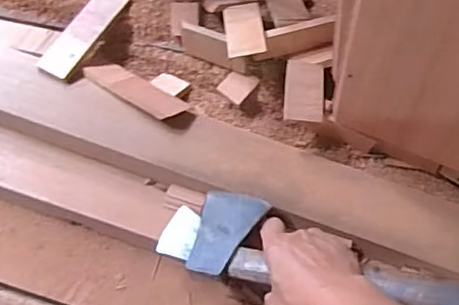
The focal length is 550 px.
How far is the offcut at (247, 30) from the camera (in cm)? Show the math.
Opposite edges: (239, 4), (248, 57)
True size ≈ 7.1 cm
Size in pixels = √((248 − 239)² + (57 − 4)²) = 54 px
Distance = focal length × true size / size in pixels = 550 × 7.1 / 54 = 72.3 cm
